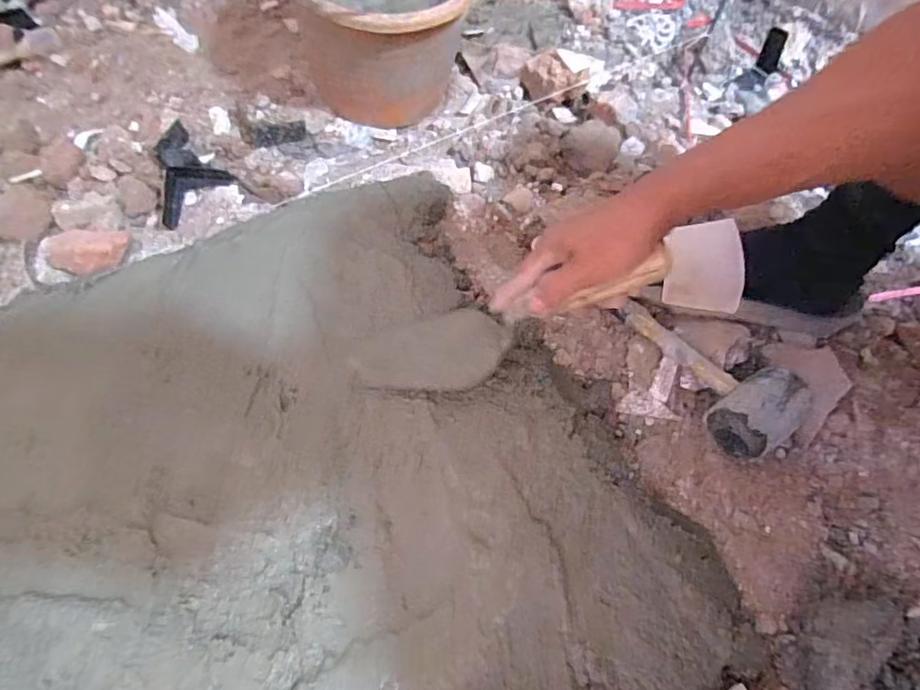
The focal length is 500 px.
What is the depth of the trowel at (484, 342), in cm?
43.9
